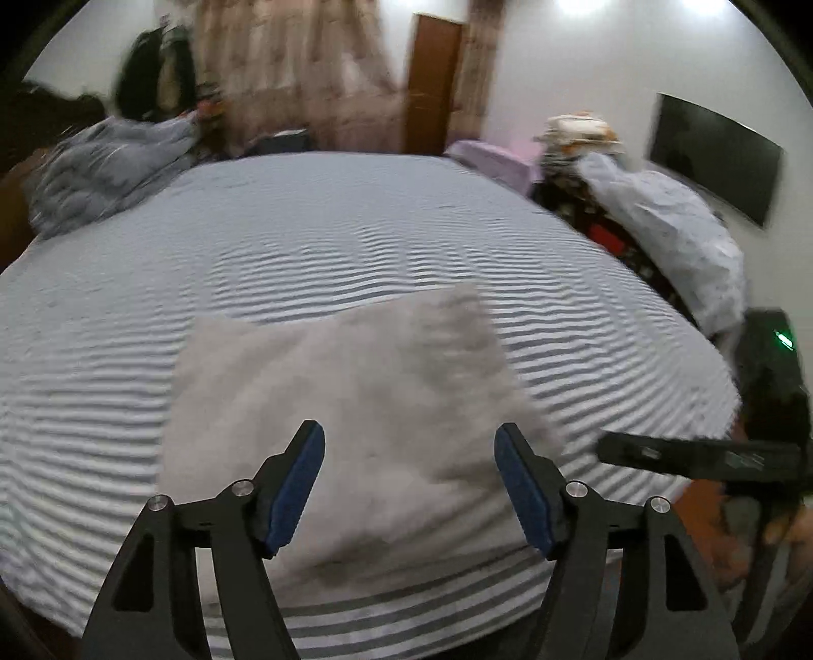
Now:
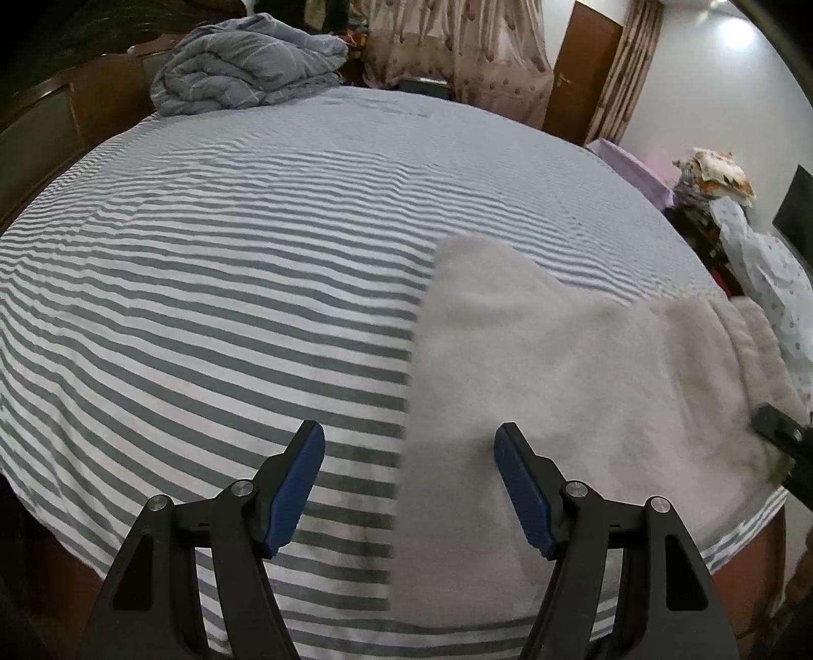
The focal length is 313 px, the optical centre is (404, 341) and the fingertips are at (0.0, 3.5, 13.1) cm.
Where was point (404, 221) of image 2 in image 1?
[199, 308]
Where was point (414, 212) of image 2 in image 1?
[208, 296]
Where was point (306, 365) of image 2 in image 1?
[131, 447]
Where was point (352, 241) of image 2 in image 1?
[162, 338]
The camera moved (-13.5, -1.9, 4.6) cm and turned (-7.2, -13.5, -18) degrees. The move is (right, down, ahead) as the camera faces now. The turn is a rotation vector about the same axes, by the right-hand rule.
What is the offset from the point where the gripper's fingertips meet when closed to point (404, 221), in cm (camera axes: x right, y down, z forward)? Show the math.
Same point in image 1: (199, 308)
Lens distortion: too large to triangulate
Estimated depth ≈ 30.0 cm
Right of the camera ≈ 0.0 cm
Down from the camera ≈ -12.2 cm
From the fingertips = (right, down, depth) - fingertips = (0.0, -12.2, 30.0) - (0.0, 3.5, 13.1) = (0.0, -15.7, 16.9) cm
Between the fingers? no
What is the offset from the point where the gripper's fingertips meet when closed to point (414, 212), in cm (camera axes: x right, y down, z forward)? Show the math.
Same point in image 1: (208, 296)
Lens distortion: too large to triangulate
Estimated depth ≈ 31.5 cm
Right of the camera ≈ 1.1 cm
Down from the camera ≈ -13.8 cm
From the fingertips = (right, down, depth) - fingertips = (1.1, -13.8, 31.5) - (0.0, 3.5, 13.1) = (1.1, -17.3, 18.4) cm
Between the fingers? no
